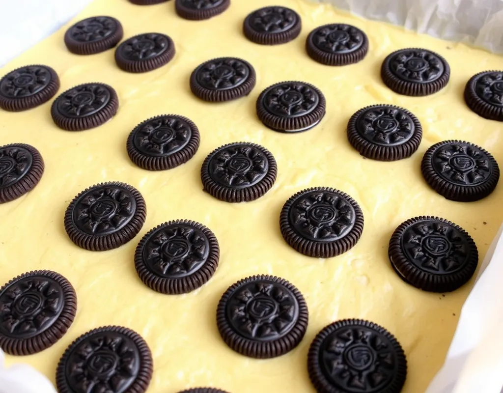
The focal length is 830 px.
What's the z-distance of the partially submerged cookie @ (262, 317) from the camera (centimeters)?
41.1 cm

i need the depth for the point at (322, 123)
(Unit: centimeters)
52.4 cm

If I'm looking through this camera, how far away is the point at (55, 129) (centimeters)?
53.8 cm

Roughly how far is the partially submerged cookie @ (262, 317) from the point at (130, 122) in the actual scene (centimeters)?
18.6 cm

Distance of the point at (430, 189) from the lens (centimeters)?
47.7 cm

Give me the depth of the point at (130, 122). (Unit: centimeters)
53.7 cm

